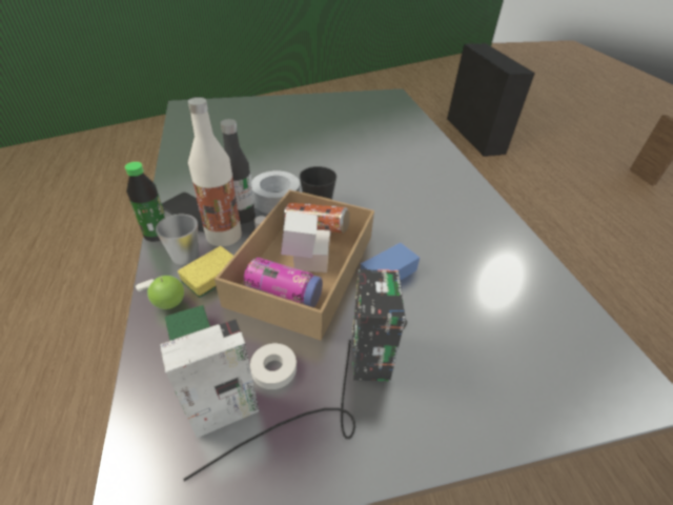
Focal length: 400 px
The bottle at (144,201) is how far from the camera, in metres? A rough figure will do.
0.80

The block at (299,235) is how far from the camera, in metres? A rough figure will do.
0.74

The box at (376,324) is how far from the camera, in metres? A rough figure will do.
0.55

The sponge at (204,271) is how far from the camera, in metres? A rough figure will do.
0.77

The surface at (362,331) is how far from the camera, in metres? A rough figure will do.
0.56

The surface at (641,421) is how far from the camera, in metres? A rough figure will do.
0.61

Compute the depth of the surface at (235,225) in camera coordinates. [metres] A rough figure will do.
0.85

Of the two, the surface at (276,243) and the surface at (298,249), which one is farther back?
surface at (276,243)

